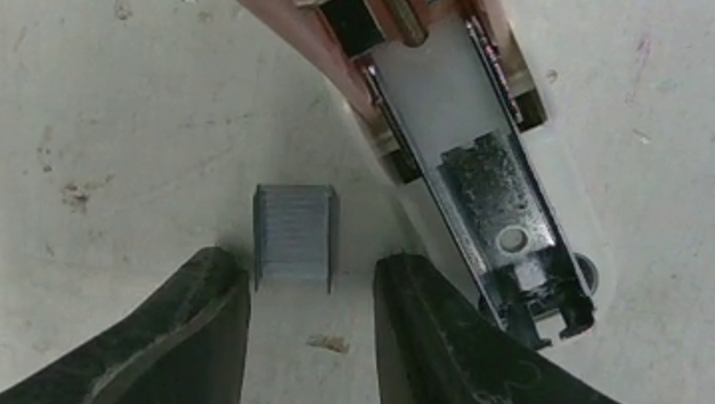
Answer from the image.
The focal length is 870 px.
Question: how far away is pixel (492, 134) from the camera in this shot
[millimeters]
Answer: 122 millimeters from the camera.

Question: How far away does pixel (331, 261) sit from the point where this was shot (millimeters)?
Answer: Depth: 151 millimeters.

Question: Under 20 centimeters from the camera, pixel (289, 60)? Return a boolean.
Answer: True

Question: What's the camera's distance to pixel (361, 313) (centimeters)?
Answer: 15.5 centimeters.

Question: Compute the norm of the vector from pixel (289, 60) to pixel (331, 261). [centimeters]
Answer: The distance is about 3.6 centimeters.

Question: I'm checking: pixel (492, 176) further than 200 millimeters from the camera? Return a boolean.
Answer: False

